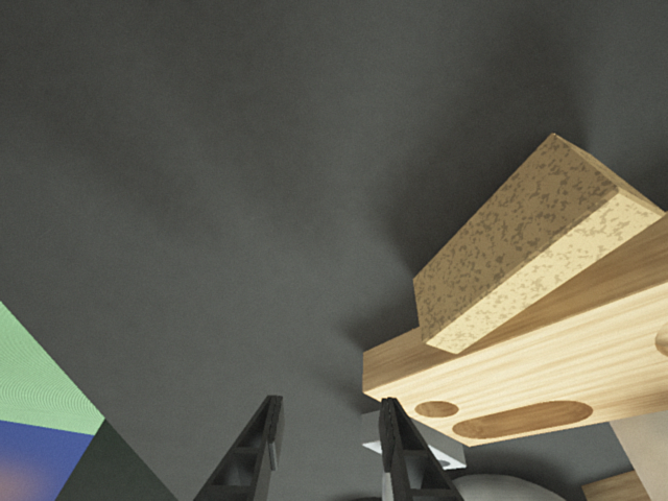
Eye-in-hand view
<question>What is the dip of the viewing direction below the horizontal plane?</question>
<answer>48°</answer>
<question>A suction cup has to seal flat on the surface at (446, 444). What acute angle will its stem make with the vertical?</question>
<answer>90°</answer>
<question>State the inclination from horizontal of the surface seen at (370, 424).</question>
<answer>90°</answer>
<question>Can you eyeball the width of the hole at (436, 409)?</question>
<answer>2 centimetres</answer>
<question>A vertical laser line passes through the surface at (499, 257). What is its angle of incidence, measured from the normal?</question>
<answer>90°</answer>
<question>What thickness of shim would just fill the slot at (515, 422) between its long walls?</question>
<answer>3 centimetres</answer>
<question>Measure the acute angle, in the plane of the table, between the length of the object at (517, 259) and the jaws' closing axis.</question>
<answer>67°</answer>
